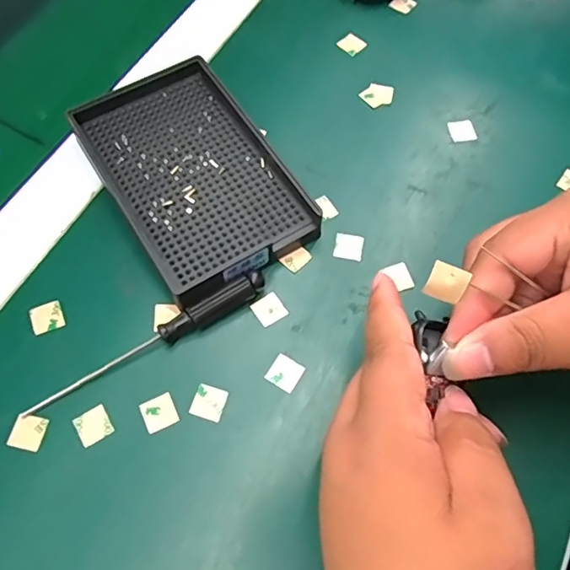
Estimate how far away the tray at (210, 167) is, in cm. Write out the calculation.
Edge pixels: (138, 80), (257, 270)
Real size ~ 12.9 cm
Size in pixels = sqrt((257 - 138)**2 + (270 - 80)**2) = 224 px
Focal length ~ 520 px
Distance from the camera = focal length * real size / size in pixels = 520 * 12.9 / 224 = 29.9 cm
